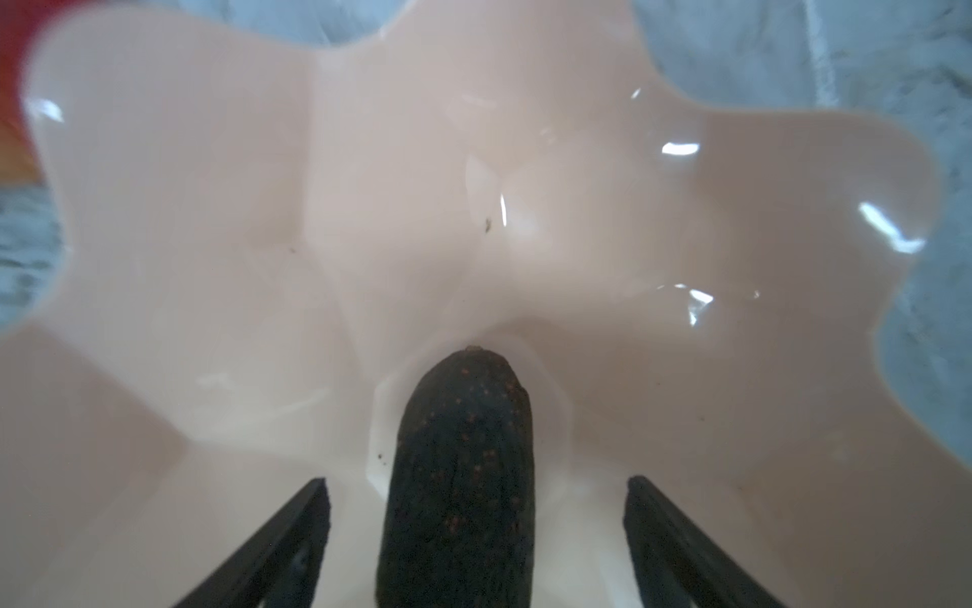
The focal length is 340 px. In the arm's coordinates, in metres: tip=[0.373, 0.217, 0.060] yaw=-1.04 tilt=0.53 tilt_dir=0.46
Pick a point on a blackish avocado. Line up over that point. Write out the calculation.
Blackish avocado: at (462, 416)
Going straight down, the gripper lands at: (475, 494)
Offset right in the picture ≈ -0.004 m
Offset up in the picture ≈ 0.020 m
Picture right, in the arm's axes = (cos(yaw), sin(yaw)) = (cos(-1.04), sin(-1.04)) = (0.506, -0.862)
Picture up, in the arm's axes = (-sin(yaw), cos(yaw)) = (0.862, 0.506)
Move = offset right · picture right + offset up · picture up = -0.004 · (0.506, -0.862) + 0.020 · (0.862, 0.506) = (0.015, 0.014) m
New position = tip + move = (0.373, 0.217) + (0.015, 0.014) = (0.388, 0.231) m
Distance to move = √(0.015² + 0.014²) = 0.021 m
Lined up to begin with (within 0.02 m)? 0.021 ≥ 0.02, so no
